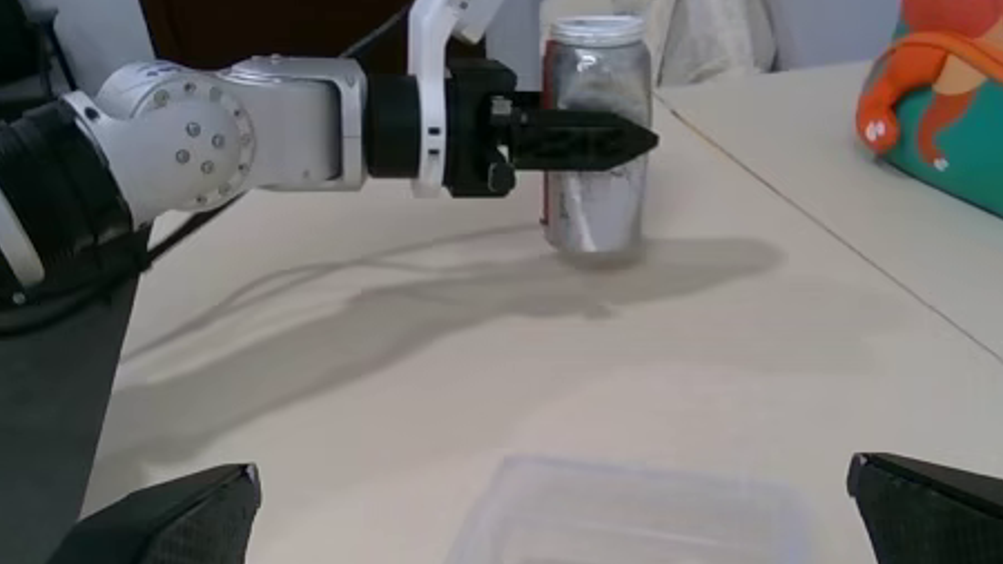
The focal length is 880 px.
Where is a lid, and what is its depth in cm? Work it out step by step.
Pixel: (596, 32)
Opposite edges: (551, 31), (645, 31)
Size in pixels = 645 - 551 = 94 px
True size ≈ 4.4 cm
Depth = focal length * true size / size in pixels = 880 * 4.4 / 94 = 41.2 cm
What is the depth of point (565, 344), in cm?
43.9
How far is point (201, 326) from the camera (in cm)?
47.8
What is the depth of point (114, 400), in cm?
42.4
